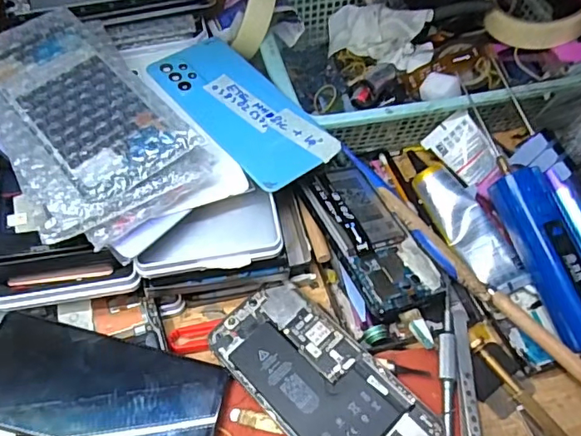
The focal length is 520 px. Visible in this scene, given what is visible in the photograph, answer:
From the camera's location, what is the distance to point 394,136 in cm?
45.9

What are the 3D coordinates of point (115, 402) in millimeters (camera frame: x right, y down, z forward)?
(-111, 117, 323)

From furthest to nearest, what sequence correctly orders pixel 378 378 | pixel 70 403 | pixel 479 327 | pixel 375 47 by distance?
1. pixel 375 47
2. pixel 479 327
3. pixel 378 378
4. pixel 70 403

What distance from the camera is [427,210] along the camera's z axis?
0.43 m

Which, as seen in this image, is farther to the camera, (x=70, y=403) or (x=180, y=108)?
(x=180, y=108)

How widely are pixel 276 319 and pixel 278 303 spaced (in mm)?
12

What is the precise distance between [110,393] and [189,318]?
8.5 centimetres

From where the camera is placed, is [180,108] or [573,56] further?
[573,56]

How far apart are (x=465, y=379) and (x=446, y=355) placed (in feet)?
0.06

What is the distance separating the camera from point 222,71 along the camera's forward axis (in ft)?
1.34

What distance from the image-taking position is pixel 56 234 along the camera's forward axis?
0.961 feet

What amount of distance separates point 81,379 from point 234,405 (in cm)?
10.2

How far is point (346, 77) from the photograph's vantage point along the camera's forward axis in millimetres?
501

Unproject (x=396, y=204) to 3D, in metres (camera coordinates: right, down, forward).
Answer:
(0.084, -0.011, 0.418)

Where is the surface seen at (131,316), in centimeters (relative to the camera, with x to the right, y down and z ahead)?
(-11.5, 7.1, 37.0)

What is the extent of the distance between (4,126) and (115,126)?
7.0 cm

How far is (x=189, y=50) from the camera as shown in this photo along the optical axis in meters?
0.42

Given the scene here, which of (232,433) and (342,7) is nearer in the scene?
(232,433)

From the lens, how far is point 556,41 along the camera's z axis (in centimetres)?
45.9

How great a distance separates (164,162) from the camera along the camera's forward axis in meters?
0.31

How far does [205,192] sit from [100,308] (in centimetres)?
11.8

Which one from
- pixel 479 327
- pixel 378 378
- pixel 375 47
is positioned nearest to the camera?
pixel 378 378

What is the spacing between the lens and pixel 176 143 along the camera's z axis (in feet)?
1.04
